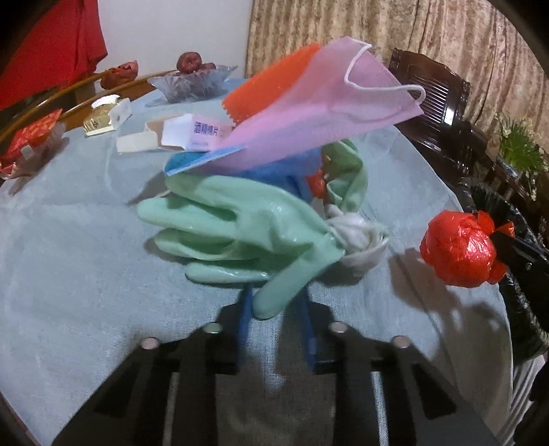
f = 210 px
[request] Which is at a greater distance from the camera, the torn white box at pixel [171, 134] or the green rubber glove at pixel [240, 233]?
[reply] torn white box
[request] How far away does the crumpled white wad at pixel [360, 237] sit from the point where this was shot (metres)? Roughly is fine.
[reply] 0.11
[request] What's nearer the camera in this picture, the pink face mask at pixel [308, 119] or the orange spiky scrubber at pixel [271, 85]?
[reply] pink face mask
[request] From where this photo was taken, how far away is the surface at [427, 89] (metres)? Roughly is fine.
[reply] 1.00
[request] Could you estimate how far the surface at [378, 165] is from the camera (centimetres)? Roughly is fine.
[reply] 25
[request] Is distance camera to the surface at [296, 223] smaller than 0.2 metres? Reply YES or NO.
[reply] YES
